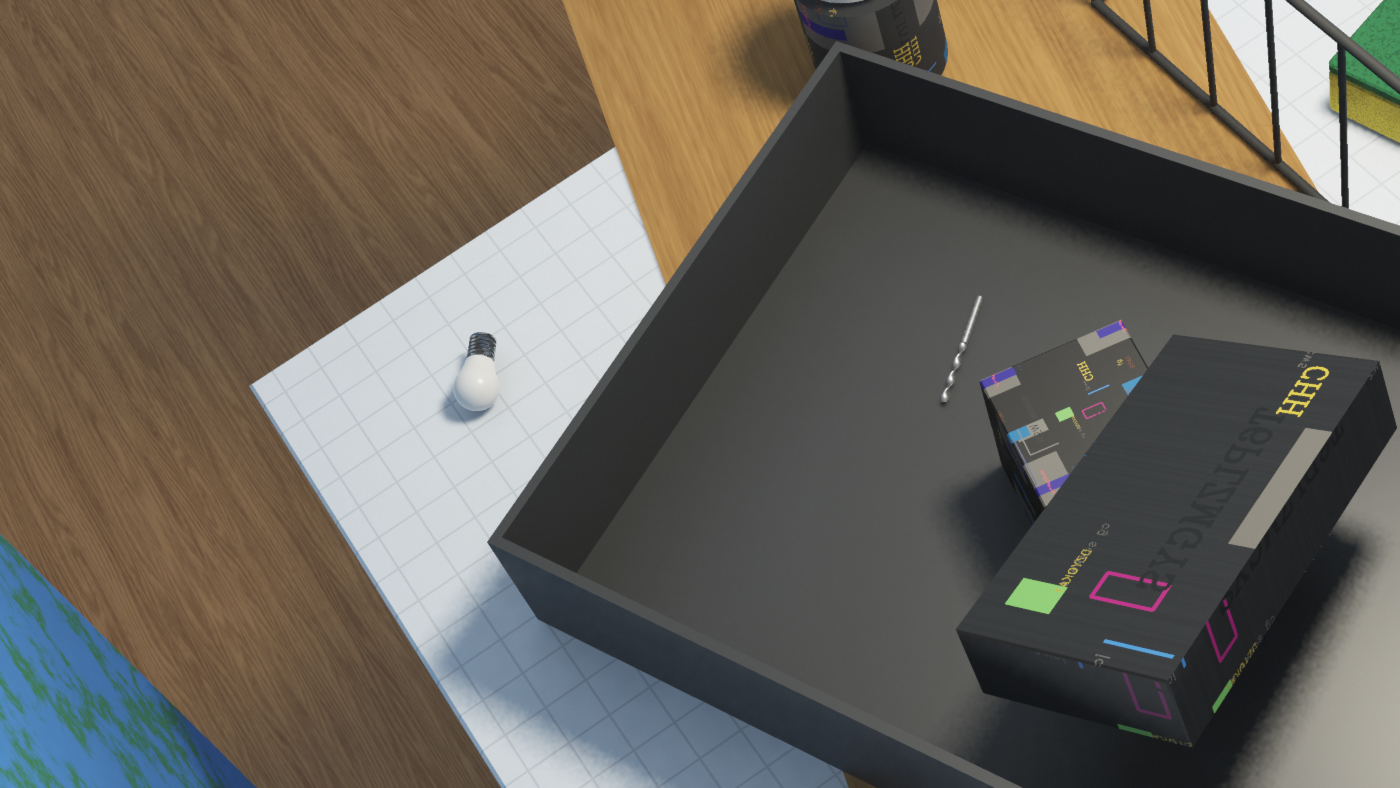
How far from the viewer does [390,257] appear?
2117mm

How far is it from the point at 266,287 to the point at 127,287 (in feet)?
0.468

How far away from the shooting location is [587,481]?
1.062 meters

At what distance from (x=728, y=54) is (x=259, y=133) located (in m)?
1.098

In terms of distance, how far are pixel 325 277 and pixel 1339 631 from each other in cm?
131.2

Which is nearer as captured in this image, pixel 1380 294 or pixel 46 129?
pixel 1380 294

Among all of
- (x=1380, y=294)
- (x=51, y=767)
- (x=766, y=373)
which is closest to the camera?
(x=51, y=767)

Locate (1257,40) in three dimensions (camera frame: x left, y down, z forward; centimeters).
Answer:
(-27.5, -17.5, 115.7)

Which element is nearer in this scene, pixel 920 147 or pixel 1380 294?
pixel 1380 294

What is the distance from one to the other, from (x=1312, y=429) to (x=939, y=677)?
0.653ft

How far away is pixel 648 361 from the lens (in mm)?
1069

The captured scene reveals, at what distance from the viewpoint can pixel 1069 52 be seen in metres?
1.180

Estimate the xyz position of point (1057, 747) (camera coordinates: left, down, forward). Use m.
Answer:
(-0.149, 0.148, 0.980)

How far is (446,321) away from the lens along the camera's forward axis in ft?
3.893

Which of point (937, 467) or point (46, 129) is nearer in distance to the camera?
point (937, 467)

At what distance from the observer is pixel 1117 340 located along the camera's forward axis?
3.258 ft

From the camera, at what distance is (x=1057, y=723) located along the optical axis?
98.6 cm

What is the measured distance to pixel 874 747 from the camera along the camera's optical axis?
37.24 inches

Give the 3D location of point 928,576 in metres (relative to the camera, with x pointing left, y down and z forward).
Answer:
(-0.101, 0.081, 1.038)

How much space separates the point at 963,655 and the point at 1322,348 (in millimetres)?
216

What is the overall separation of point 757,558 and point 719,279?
0.439ft

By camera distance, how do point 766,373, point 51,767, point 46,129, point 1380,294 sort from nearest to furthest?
point 51,767, point 1380,294, point 766,373, point 46,129

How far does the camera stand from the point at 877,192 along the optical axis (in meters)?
1.158
